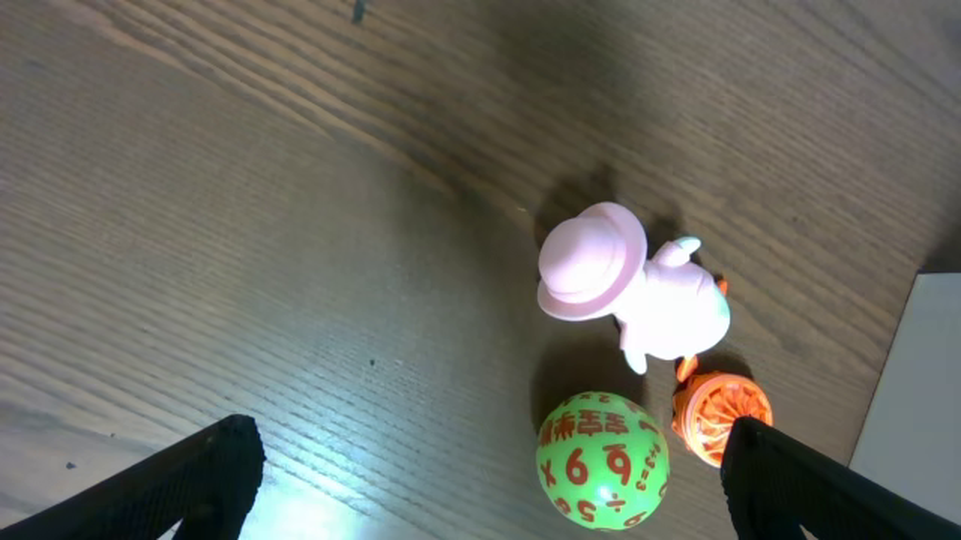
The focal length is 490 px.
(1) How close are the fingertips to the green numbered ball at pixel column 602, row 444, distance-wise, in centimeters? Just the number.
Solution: 14.6
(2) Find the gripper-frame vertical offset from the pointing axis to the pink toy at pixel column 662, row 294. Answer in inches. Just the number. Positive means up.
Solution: -1.9
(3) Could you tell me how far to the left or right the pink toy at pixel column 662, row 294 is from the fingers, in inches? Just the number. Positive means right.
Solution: 3.7
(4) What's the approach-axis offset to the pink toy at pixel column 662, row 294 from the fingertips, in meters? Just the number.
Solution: 0.149
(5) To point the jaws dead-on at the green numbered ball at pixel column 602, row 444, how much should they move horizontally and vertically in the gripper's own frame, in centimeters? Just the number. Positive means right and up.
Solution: (5.5, -9.7)
